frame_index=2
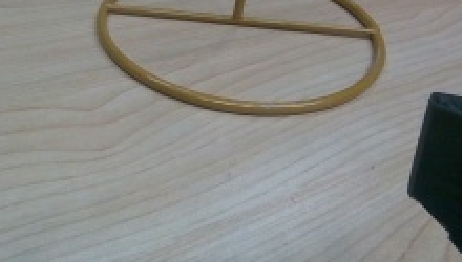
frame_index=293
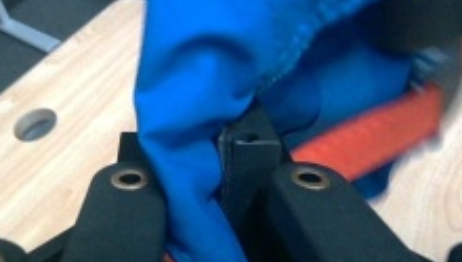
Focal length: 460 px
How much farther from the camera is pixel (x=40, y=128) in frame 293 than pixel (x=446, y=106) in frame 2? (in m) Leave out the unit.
0.386
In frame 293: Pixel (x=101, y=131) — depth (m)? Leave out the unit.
0.465
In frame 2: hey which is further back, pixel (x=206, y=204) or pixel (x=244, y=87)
pixel (x=244, y=87)
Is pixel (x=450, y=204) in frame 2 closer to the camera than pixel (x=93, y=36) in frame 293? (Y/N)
Y.
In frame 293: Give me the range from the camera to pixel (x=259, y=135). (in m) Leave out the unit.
0.083
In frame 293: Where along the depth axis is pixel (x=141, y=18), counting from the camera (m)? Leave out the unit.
0.598
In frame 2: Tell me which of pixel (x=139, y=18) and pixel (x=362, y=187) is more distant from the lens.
pixel (x=139, y=18)
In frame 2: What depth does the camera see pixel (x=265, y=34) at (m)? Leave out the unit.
0.261
